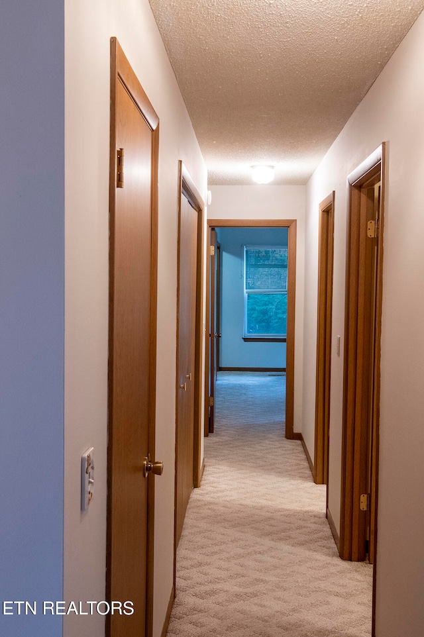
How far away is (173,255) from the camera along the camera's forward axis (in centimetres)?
256

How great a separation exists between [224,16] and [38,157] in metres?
1.26

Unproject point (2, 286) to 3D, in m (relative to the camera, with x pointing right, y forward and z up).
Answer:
(-0.36, 1.00, 0.06)

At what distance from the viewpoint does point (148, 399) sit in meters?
1.95

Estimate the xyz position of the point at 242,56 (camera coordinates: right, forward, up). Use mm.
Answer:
(120, 2318, 1047)

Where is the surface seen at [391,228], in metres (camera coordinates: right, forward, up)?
(0.70, 2.26, 0.35)

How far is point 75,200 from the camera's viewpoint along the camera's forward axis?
3.43 ft

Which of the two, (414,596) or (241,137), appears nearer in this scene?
(414,596)

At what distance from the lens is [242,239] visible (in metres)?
9.86

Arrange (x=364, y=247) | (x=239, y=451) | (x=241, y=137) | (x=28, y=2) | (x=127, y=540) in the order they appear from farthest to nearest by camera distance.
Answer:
(x=239, y=451) → (x=241, y=137) → (x=364, y=247) → (x=127, y=540) → (x=28, y=2)

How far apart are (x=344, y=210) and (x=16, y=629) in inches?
109

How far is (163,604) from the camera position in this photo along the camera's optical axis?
2391 mm

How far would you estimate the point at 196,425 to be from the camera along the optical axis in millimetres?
4133

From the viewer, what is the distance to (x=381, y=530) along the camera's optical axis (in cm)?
233

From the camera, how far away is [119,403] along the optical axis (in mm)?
1482

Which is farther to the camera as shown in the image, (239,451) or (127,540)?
(239,451)

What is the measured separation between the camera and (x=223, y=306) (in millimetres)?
9938

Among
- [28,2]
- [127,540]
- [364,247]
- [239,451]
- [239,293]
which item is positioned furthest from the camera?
[239,293]

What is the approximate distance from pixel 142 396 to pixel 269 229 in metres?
8.22

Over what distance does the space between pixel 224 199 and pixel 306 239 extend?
0.87m

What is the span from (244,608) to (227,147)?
2786 millimetres

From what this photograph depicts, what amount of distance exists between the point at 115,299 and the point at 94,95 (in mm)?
460
